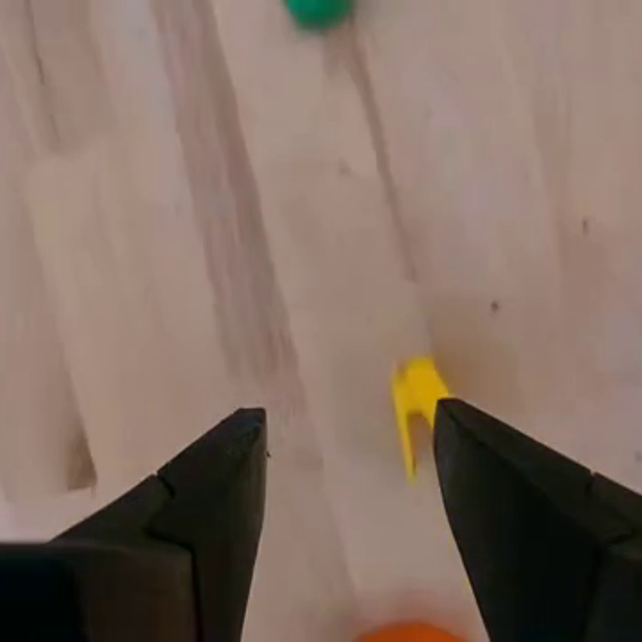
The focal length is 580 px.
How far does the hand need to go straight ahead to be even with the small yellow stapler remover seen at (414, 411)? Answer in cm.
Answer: about 6.9 cm
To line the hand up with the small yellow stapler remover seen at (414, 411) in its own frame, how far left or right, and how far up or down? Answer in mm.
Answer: 29 mm to the right and 36 mm down
